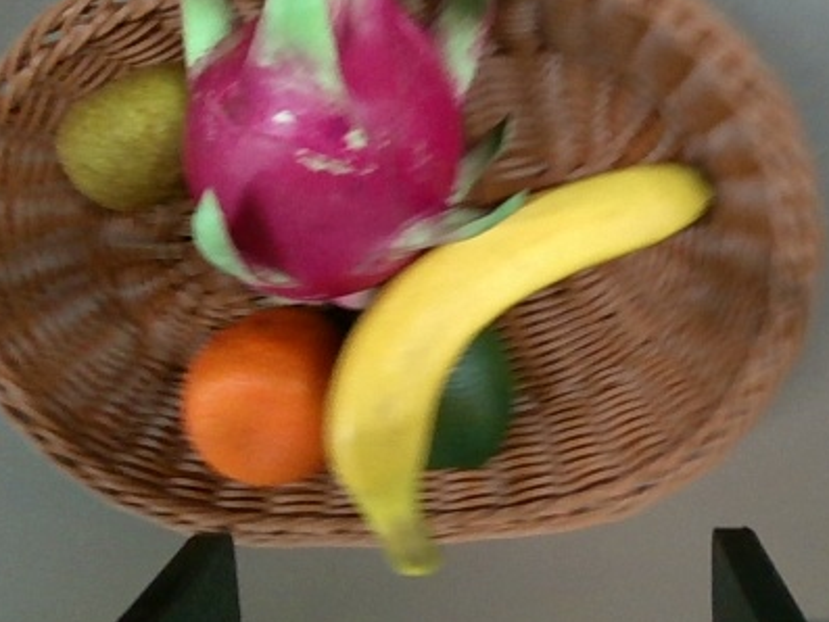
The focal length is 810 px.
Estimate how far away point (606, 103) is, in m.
0.343
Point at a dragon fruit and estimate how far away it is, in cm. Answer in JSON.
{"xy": [326, 132], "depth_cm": 24.0}
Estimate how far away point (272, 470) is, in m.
0.319
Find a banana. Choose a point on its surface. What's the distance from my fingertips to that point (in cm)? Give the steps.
Where the fingertips would meet: pixel (475, 545), depth ≈ 16.4 cm
Banana: pixel (466, 295), depth ≈ 28.6 cm
Forward = object depth − fingertip depth = 28.6 − 16.4 = 12.2 cm
Right of the fingertips ≈ -1.1 cm
Down from the fingertips ≈ -4.4 cm
Total distance = √(forward² + right² + down²) = √(12.2² + (-1.1)² + (-4.4)²) = 13.0 cm
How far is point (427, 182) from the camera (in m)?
0.269
